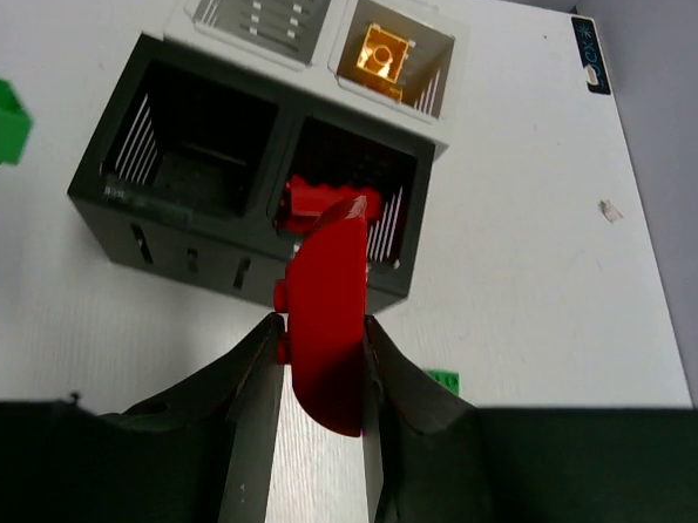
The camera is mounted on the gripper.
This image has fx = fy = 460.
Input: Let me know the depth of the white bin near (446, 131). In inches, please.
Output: 12.1
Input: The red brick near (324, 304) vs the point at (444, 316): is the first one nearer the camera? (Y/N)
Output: Y.
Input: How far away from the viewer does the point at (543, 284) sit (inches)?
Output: 18.0
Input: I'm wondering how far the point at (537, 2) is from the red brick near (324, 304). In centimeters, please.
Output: 65.7
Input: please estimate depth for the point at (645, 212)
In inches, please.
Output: 20.9
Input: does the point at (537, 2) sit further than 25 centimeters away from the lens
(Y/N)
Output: Y.
